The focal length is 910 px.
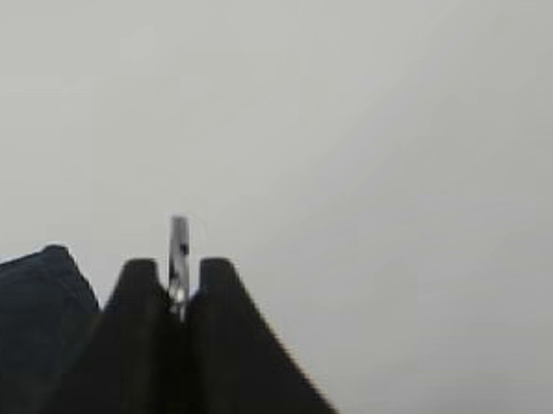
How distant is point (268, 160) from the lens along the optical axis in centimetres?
45.9

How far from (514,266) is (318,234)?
9.2 centimetres

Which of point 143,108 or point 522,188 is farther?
point 143,108

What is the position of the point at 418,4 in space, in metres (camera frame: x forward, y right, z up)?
(0.471, 0.073, 0.104)

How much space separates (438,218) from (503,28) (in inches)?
4.15

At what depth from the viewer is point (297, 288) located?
405 mm

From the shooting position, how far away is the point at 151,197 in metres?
0.486

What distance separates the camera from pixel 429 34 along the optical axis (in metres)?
0.455

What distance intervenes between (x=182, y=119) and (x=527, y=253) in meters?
0.222

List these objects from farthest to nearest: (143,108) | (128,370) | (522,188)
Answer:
(143,108), (522,188), (128,370)

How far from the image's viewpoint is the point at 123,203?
1.625ft

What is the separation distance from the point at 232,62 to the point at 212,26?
0.043 m

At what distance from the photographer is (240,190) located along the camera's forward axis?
17.99 inches

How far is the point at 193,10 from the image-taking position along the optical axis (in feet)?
1.870

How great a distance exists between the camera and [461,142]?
1.336 feet

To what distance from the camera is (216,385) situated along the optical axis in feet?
0.289

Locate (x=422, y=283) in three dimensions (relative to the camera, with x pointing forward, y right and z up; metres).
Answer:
(0.373, 0.057, -0.030)

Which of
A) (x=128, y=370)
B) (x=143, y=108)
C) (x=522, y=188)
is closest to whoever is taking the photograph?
(x=128, y=370)

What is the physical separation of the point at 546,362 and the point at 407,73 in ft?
0.553

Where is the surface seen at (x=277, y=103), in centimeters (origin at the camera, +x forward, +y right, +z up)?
(48.0, 0.1, 5.5)

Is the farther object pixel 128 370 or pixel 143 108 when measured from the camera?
pixel 143 108

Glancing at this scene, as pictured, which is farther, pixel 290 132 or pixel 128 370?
pixel 290 132

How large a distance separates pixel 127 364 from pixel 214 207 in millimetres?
370
